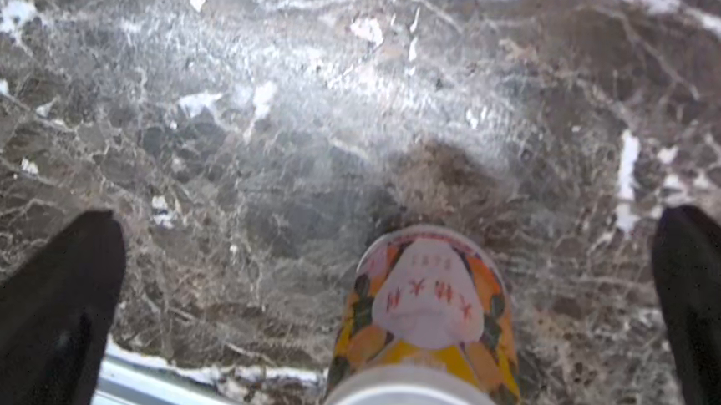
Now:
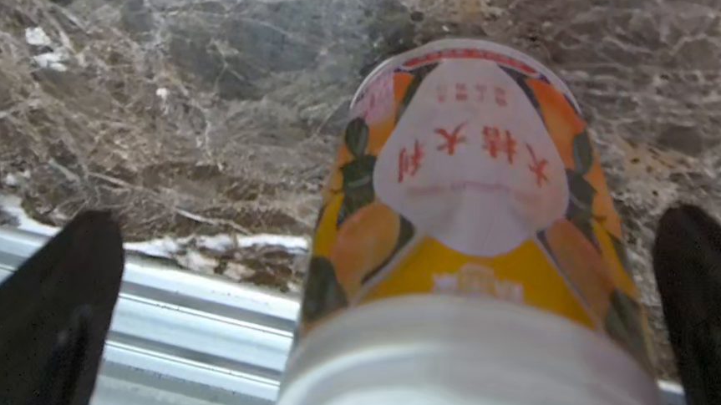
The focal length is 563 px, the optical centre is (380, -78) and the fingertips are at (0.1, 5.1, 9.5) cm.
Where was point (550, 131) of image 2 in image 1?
[477, 289]
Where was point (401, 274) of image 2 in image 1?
[385, 357]
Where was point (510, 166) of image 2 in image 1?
[449, 305]
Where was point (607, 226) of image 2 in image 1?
[507, 353]
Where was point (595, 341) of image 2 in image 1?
[483, 398]
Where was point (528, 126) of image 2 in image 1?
[462, 283]
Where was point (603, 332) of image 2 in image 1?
[487, 397]
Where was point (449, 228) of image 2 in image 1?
[411, 334]
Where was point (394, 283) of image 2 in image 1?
[381, 360]
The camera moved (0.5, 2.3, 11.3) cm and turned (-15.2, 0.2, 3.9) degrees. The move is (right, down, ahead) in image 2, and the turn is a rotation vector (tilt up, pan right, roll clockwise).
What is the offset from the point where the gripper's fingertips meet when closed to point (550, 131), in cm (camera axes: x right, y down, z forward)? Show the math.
Same point in image 1: (477, 289)
Lens distortion: small
With the camera's turn undone = (477, 289) rotated by (15.2, -0.2, -3.9) degrees = (481, 98)
Parallax in x = 481 - 550 = -69 px
Pixels from centre = 481 - 380 = 101 px
Depth = (focal length · move right - pixels from centre · move ahead) / parallax = (563 · 0.5 - 101 · 11.3) / (-69) = (281.5 - 1141.3) / (-69) = -859.8 / (-69) = 12.5 cm
Right of the camera ≈ 3.8 cm
Down from the camera ≈ 4.3 cm
From the fingertips = (right, down, depth) - fingertips = (3.8, 4.3, 12.5) - (0.1, 5.1, 9.5) = (3.7, -0.8, 3.0) cm
Would the fingertips close on that exact spot? no
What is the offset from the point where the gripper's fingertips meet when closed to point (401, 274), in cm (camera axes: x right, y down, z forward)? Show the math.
Same point in image 1: (385, 357)
Lens distortion: small, but non-square pixels can throw off triangulation
Depth ≈ 8.9 cm
Right of the camera ≈ 0.3 cm
Down from the camera ≈ 5.2 cm
From the fingertips = (right, down, depth) - fingertips = (0.3, 5.2, 8.9) - (0.1, 5.1, 9.5) = (0.2, 0.1, -0.6) cm
Would the fingertips close on that exact spot? yes
